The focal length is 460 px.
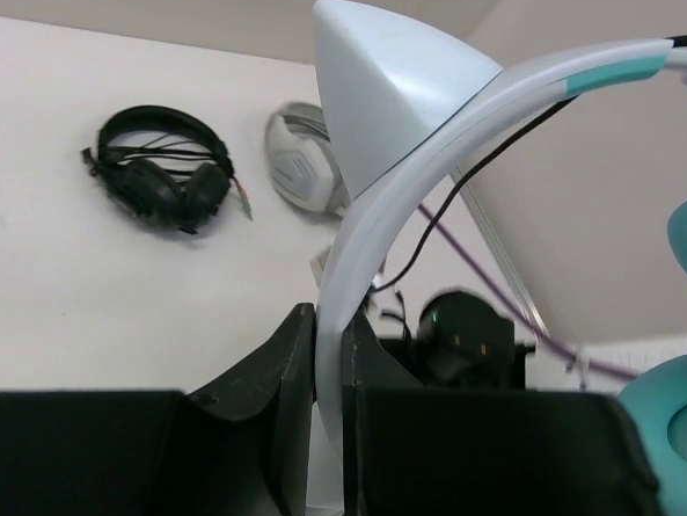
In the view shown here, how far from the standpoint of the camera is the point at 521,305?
0.819 meters

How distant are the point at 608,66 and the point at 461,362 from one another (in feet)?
0.866

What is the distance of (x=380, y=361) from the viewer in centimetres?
9.7

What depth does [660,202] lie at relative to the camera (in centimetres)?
68.6

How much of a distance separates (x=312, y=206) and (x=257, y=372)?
55.2cm

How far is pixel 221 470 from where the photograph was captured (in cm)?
5.2

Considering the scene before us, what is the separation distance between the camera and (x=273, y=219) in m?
0.645

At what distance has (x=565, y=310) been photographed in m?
0.834

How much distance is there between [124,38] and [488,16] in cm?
66.9

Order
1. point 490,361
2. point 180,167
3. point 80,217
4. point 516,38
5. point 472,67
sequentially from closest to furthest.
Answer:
point 472,67 < point 490,361 < point 80,217 < point 180,167 < point 516,38

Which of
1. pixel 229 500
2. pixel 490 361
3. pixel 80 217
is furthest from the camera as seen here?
pixel 80 217

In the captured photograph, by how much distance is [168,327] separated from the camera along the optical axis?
503mm

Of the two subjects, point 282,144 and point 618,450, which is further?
point 282,144

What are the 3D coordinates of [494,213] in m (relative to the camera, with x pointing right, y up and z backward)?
(0.313, 0.091, -0.943)

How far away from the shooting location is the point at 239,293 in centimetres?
56.4

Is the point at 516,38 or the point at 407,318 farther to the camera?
the point at 516,38

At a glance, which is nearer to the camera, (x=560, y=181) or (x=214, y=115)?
(x=214, y=115)

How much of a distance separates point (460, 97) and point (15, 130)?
1.968 ft

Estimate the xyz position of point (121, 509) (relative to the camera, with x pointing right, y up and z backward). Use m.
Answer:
(-0.015, -0.017, -0.031)

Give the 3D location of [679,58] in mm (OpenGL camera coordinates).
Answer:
(82, 48, -109)

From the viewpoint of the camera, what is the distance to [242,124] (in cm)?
70.7

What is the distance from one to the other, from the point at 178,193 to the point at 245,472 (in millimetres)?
501

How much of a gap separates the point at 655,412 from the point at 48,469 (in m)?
0.200
